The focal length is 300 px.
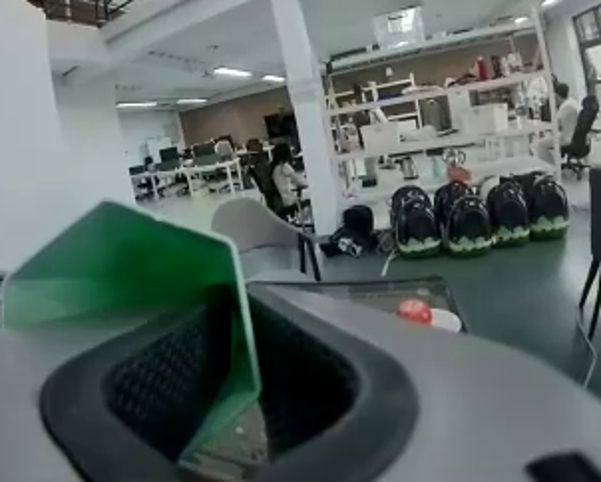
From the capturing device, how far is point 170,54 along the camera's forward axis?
3.615 meters

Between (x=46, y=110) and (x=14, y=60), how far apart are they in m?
0.313

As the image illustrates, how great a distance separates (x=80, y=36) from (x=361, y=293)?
12.825 ft

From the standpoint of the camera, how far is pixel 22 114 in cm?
95.5

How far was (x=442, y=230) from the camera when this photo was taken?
222.2 centimetres

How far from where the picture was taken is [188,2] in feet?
7.338

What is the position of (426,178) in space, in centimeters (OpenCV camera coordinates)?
(125.9, -55.9, 291.7)

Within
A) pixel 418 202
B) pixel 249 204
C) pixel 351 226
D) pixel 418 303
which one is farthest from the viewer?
pixel 351 226

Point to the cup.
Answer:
(118, 267)

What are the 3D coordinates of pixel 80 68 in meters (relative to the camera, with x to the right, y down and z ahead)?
(-3.155, -2.313, 3.046)

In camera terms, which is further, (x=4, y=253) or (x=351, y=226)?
(x=351, y=226)

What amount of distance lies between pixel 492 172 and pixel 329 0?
8.860 feet

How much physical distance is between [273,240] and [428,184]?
190.4cm

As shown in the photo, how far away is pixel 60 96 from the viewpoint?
3217mm

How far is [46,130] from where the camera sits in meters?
1.111

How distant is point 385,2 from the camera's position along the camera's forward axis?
3.247 m

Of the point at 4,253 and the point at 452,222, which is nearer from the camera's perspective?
the point at 4,253

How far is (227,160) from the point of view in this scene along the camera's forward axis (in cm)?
649.3
